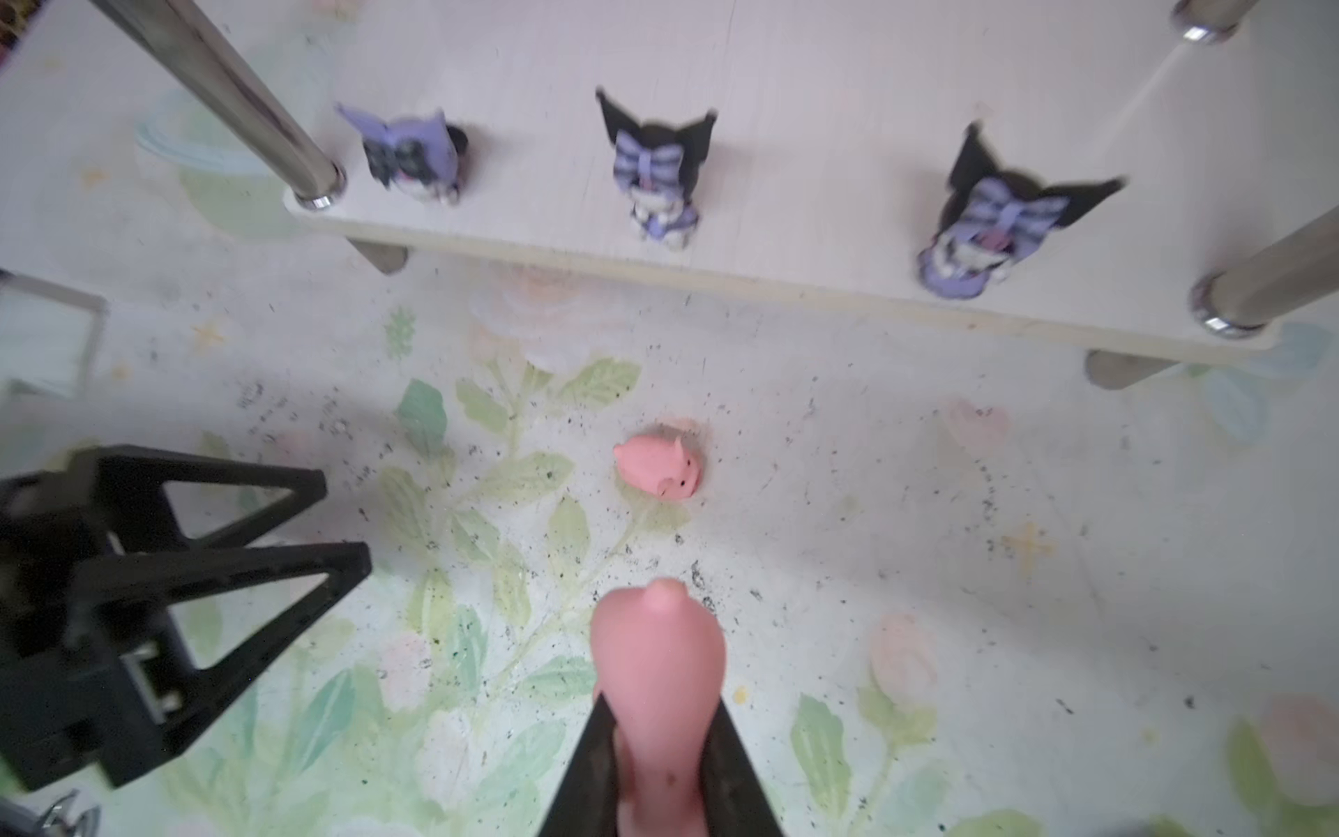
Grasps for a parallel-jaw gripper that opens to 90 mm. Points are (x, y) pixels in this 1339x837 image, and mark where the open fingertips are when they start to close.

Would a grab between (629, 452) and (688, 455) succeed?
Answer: No

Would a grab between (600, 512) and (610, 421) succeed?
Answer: No

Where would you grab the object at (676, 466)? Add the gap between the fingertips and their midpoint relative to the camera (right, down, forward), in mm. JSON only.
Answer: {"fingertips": [[651, 519], [662, 425]], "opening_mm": 52, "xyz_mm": [0, 16, 274]}

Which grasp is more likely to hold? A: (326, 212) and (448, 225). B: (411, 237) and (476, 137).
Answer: B

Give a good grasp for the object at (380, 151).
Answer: [[363, 165], [483, 181]]

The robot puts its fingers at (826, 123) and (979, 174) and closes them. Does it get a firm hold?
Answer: No

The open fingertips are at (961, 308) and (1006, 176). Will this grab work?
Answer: Yes

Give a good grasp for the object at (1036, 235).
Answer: [[949, 147], [1020, 324]]

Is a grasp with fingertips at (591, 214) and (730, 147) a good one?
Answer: Yes

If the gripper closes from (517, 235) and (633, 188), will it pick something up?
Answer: No

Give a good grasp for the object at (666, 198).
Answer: [[589, 168], [725, 189]]

